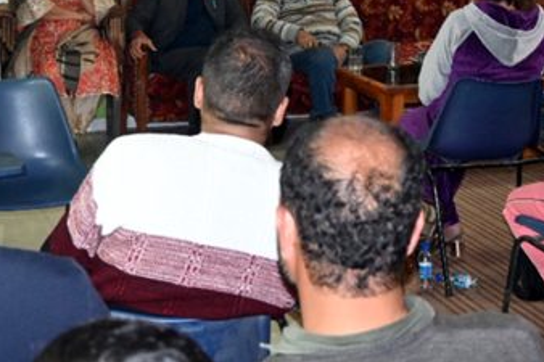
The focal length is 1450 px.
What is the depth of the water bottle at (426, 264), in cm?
519.1
